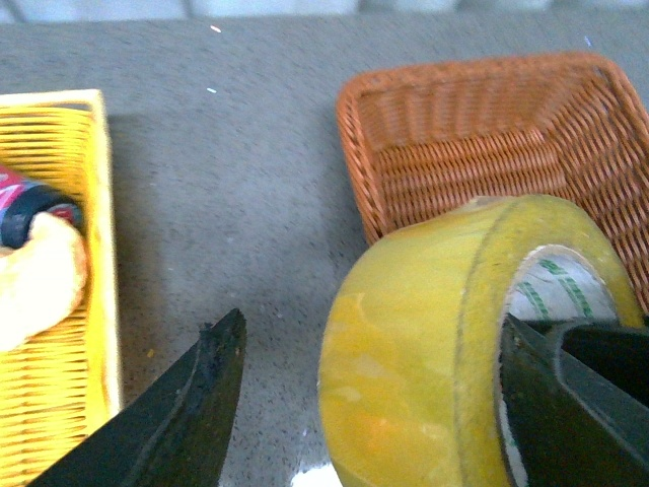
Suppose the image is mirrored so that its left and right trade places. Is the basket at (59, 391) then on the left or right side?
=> Right
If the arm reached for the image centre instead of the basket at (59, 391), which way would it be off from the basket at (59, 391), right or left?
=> Right
